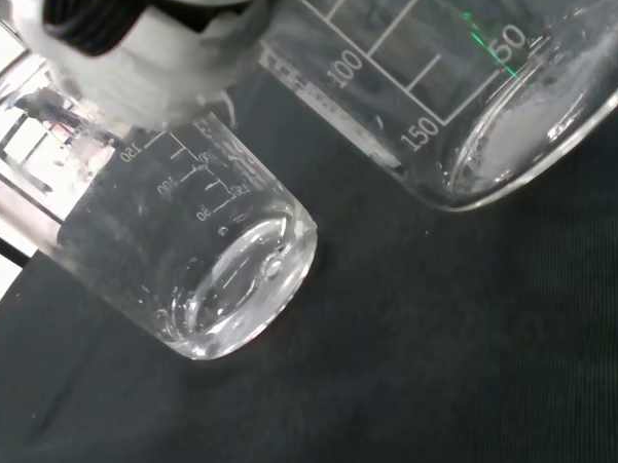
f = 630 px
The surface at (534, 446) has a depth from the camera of 10.4 centimetres.
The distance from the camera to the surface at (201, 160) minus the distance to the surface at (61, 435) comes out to -5.3 centimetres.
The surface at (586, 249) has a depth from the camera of 12.6 centimetres.
